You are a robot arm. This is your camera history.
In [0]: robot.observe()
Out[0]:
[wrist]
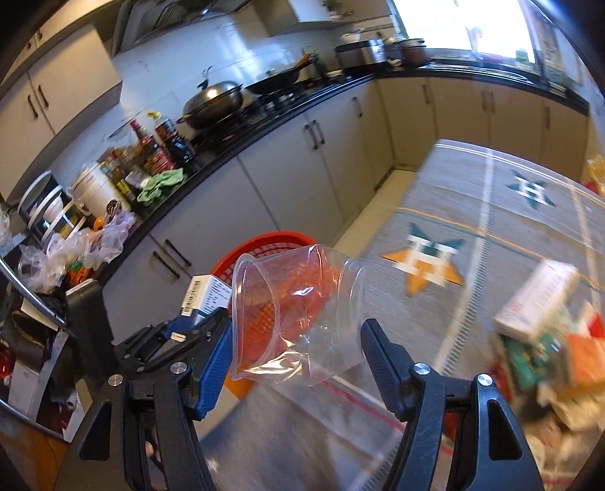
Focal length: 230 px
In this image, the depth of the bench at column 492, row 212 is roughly twenty-four centimetres.
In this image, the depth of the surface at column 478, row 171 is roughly thirty centimetres.
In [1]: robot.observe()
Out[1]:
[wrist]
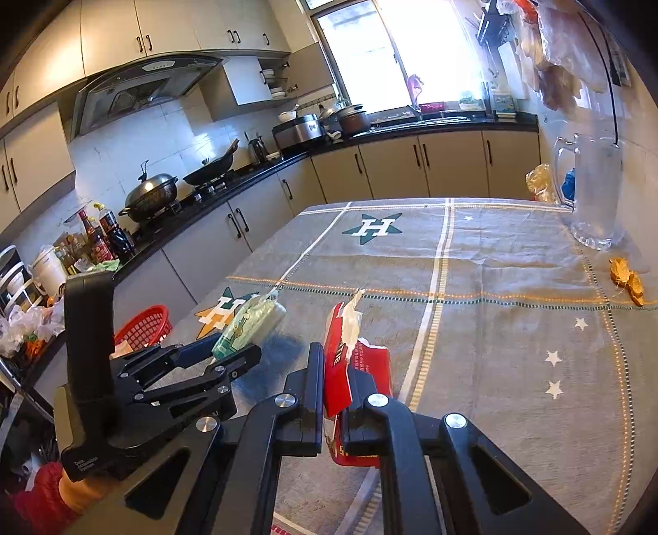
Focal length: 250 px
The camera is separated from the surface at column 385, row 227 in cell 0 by twenty-nine centimetres.
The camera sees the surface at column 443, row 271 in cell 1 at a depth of twenty-seven centimetres.
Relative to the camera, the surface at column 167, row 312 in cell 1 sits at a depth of thirty-nine centimetres.
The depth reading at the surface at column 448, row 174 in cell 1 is one hundred nineteen centimetres.
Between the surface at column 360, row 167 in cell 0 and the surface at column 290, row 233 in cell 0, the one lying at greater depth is the surface at column 360, row 167 in cell 0.
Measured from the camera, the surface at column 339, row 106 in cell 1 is one hundred fifty-nine centimetres away.
